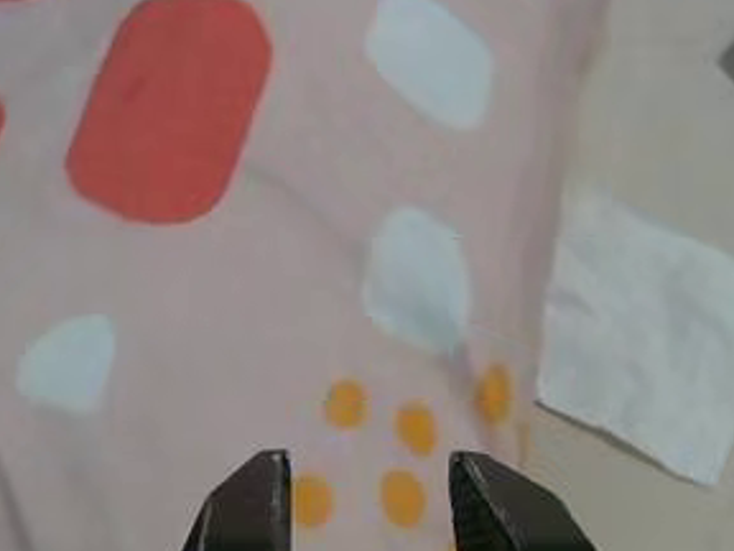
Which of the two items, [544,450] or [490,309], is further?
[544,450]

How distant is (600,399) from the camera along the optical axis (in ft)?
1.290

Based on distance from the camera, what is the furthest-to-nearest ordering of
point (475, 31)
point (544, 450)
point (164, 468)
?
point (544, 450) → point (475, 31) → point (164, 468)

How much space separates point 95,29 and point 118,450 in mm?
124

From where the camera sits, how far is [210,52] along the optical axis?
29.1cm

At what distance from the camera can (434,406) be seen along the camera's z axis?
0.910 ft

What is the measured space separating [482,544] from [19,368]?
173 millimetres

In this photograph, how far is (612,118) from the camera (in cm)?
47.6

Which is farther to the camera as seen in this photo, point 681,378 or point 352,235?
point 681,378

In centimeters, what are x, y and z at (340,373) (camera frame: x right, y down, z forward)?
(-0.7, 2.6, 26.6)

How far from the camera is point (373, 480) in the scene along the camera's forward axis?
10.19 inches

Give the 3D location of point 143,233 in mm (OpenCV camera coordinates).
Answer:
(-57, -10, 264)

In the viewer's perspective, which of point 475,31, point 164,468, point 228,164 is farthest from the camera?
point 475,31

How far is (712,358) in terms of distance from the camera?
1.357 feet

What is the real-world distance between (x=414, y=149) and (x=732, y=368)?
187mm

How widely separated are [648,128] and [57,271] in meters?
0.308

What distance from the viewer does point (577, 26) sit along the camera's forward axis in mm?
382

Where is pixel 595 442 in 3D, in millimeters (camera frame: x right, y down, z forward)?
(84, 62, 386)

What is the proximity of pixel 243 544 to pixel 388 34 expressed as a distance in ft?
0.790

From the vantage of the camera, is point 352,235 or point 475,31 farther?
point 475,31

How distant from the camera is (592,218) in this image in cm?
44.0

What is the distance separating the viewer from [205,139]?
0.279m

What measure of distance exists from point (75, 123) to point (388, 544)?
0.454 feet
